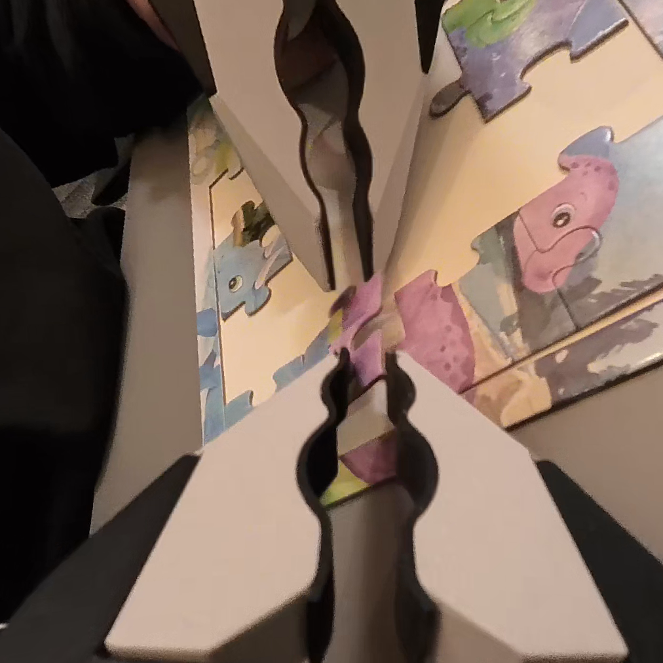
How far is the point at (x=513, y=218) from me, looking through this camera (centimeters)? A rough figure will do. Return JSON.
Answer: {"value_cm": 16}
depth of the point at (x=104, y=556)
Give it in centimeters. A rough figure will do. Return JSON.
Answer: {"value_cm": 7}
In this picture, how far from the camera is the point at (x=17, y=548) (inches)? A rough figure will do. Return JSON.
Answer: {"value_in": 10}
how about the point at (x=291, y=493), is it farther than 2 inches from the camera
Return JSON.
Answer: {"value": true}
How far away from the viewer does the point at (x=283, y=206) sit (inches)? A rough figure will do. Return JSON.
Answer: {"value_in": 7}
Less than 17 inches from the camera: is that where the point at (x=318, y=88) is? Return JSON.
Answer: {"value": true}
